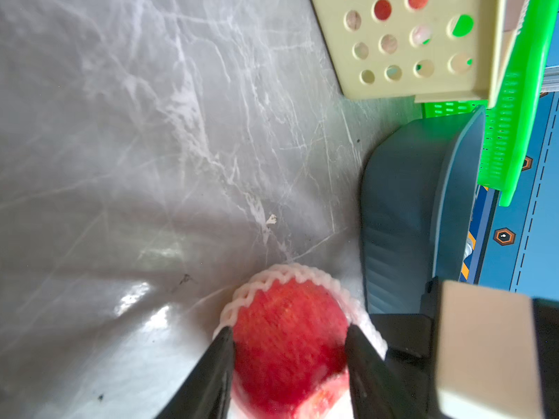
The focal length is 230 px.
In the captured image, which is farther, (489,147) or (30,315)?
(489,147)

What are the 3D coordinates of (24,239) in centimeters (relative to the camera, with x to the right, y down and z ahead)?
(-7.2, 0.8, 7.0)

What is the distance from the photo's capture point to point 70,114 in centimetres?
7.1

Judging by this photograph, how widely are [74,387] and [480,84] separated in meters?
0.197

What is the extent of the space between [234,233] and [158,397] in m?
0.074

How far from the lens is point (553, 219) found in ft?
1.826

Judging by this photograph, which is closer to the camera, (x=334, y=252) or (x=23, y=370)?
(x=23, y=370)

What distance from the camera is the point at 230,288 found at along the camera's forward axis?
12.4 centimetres

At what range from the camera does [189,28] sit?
0.088 metres

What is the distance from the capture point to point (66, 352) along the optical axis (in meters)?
0.082

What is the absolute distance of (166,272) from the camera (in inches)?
3.91

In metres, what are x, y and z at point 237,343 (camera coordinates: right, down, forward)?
(-0.016, 0.050, 0.094)

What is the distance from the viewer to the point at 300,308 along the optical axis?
0.099 metres

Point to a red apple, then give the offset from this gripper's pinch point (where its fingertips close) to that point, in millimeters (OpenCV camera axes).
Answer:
(290, 337), offset (-1, -3, -4)

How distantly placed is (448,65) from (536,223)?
76.2 cm

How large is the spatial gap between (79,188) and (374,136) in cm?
20.1

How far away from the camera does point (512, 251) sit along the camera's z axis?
597 millimetres

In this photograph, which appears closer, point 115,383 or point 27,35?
point 27,35
